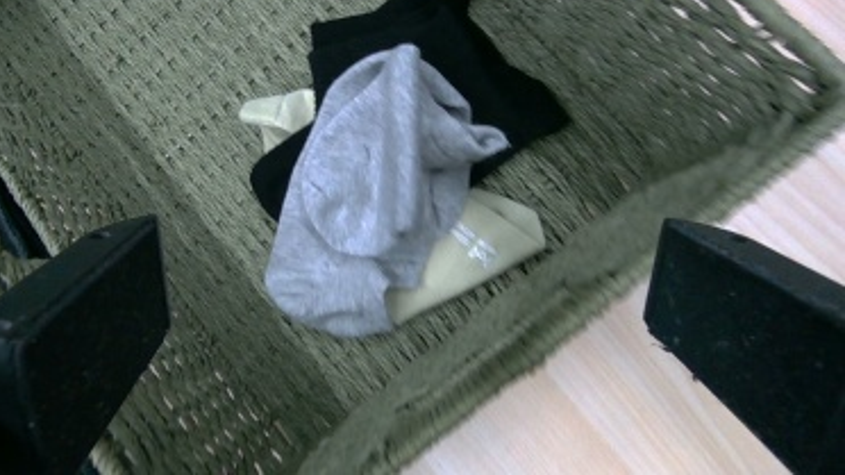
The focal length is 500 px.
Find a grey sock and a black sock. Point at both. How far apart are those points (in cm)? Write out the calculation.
Grey sock: pixel (371, 185), depth ≈ 23.2 cm
Black sock: pixel (450, 37), depth ≈ 24.1 cm
Difference in the image plane ≈ 8.2 cm
Depth difference = 24.1 − 23.2 = 0.9 cm
Straight-line distance = √(difference in the image plane² + depth difference²) = √(8.2² + 0.9²) = 8.2 cm
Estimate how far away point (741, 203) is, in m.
0.138
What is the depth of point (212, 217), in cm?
29.1
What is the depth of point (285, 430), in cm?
27.3
